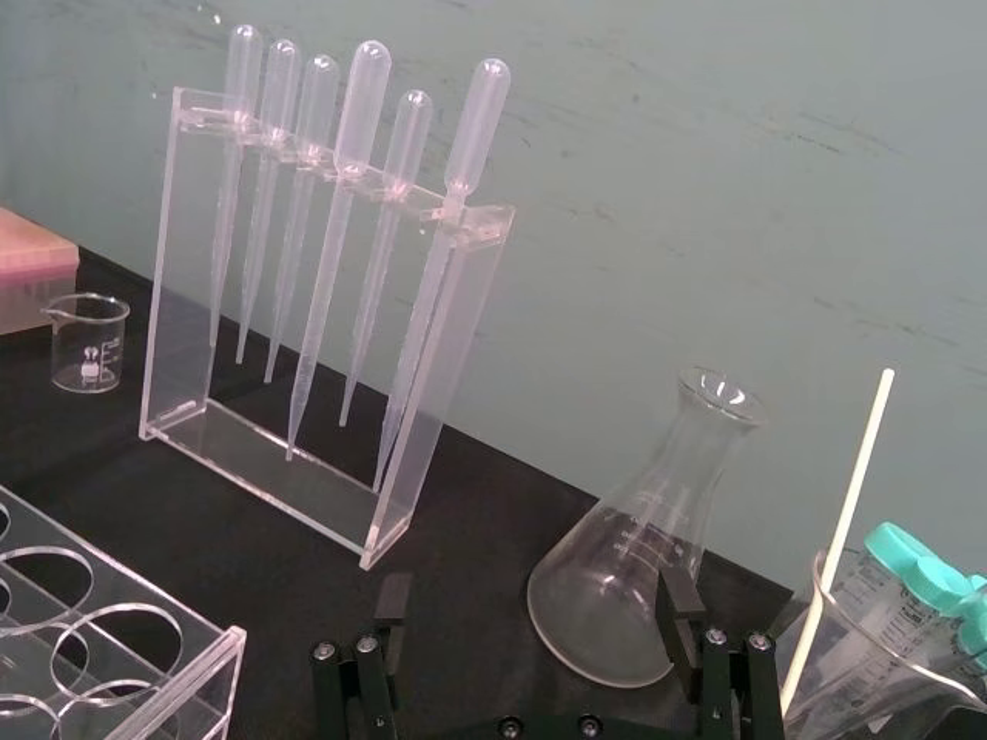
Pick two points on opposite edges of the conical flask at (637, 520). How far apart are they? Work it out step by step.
True size ≈ 15.4 cm
Endpoints: (581, 672), (695, 369)
Size in pixels = √((695 − 581)² + (672 − 369)²) = 324 px
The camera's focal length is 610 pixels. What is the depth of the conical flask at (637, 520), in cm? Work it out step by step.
Distance = focal length × true size ÷ size in pixels = 610 × 15.4 ÷ 324 = 29.0 cm
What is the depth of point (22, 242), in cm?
38.1
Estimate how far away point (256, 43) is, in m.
0.27
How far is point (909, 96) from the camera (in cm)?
50.6
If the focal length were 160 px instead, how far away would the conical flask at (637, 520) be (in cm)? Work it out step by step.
Distance = focal length × true size ÷ size in pixels = 160 × 15.4 ÷ 324 = 7.6 cm
